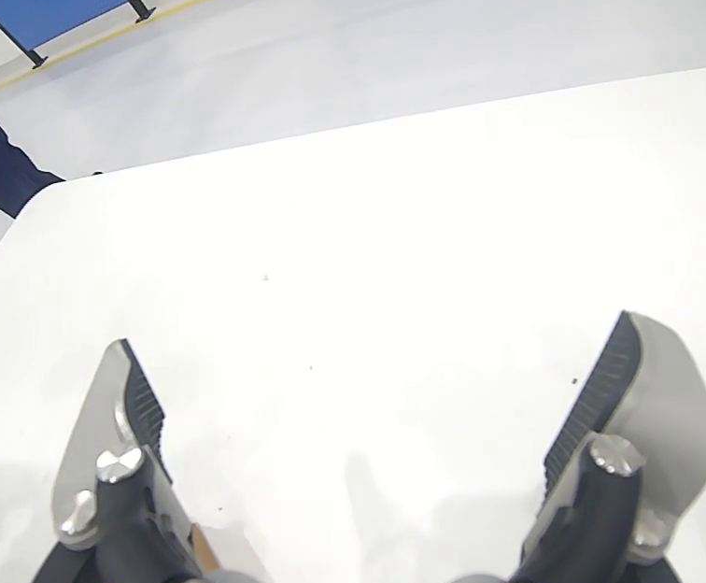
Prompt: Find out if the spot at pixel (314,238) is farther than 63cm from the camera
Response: no

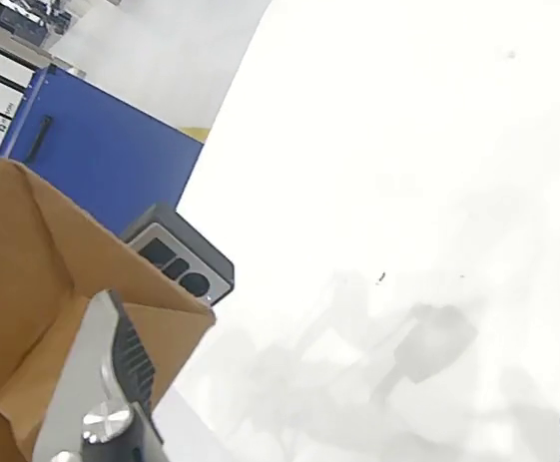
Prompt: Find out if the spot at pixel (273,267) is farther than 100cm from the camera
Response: no

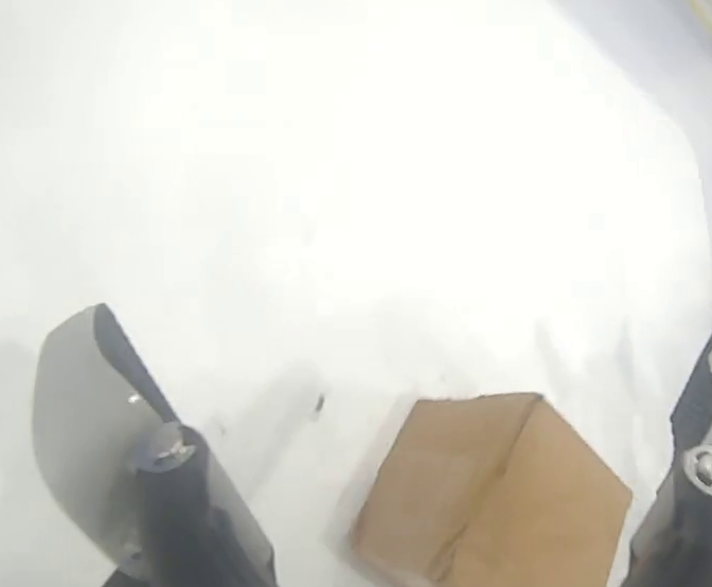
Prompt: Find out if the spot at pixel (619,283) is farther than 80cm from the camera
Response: no

